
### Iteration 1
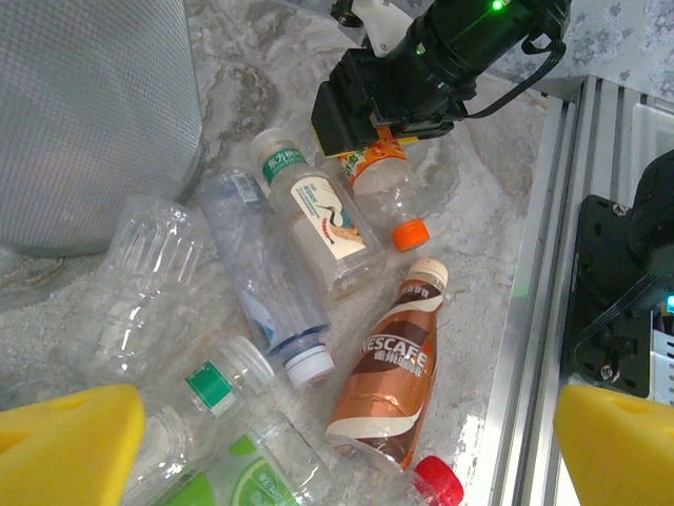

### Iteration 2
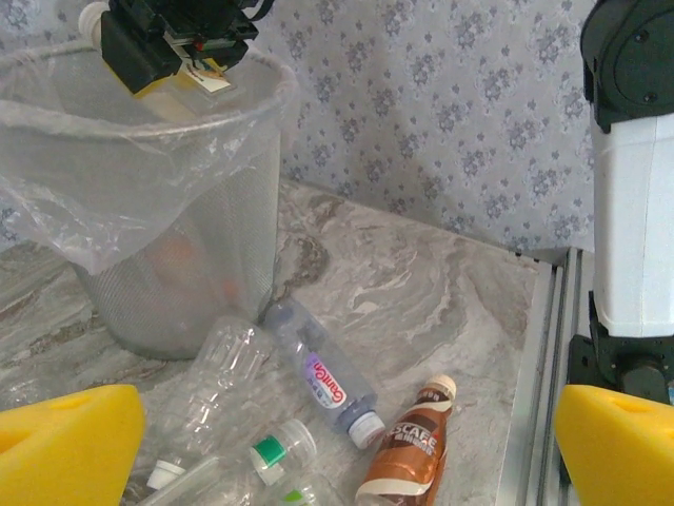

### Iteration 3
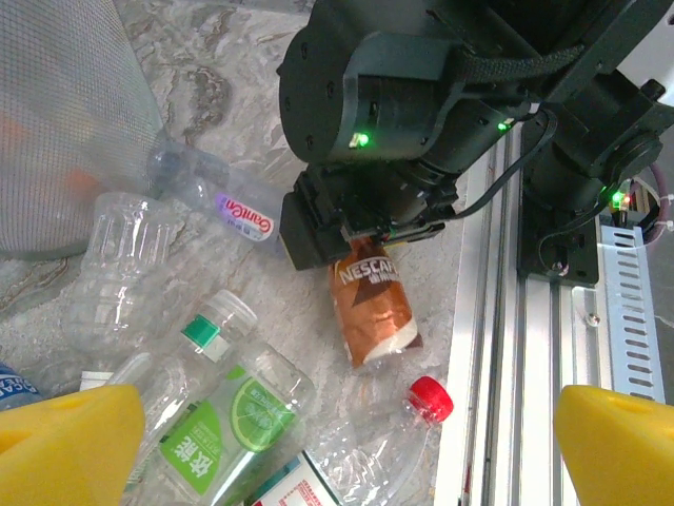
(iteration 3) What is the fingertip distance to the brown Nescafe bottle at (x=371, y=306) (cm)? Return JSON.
{"answer_cm": 21.3}

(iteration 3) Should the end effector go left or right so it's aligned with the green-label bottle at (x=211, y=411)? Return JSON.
{"answer": "left"}

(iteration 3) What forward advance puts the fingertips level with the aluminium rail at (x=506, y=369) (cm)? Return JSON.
{"answer_cm": 19.9}

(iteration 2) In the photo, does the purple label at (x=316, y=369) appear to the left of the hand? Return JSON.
{"answer": true}

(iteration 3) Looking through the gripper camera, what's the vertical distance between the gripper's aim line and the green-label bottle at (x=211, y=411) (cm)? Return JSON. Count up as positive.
{"up_cm": -14.1}

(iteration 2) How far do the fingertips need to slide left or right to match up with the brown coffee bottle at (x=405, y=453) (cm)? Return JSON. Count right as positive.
{"right_cm": 5.0}

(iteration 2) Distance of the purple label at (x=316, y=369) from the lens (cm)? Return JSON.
{"answer_cm": 40.4}

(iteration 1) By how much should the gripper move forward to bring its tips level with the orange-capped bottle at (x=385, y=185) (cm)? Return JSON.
{"answer_cm": 28.3}

